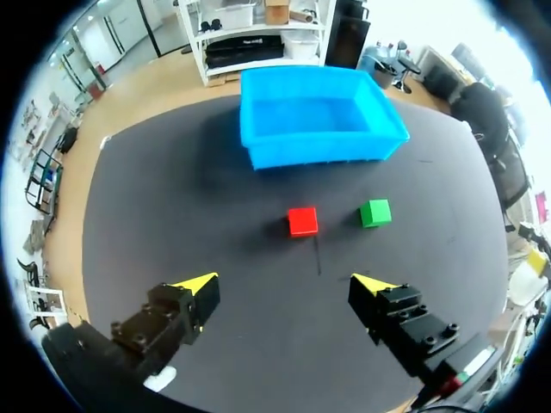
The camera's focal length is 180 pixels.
- the red cube @ (301, 220)–the blue box @ (323, 154) distance: 97 mm
- Distance (the spot at (381, 286), the green cube @ (374, 212)): 147 mm
- depth at the spot at (200, 217): 229 mm
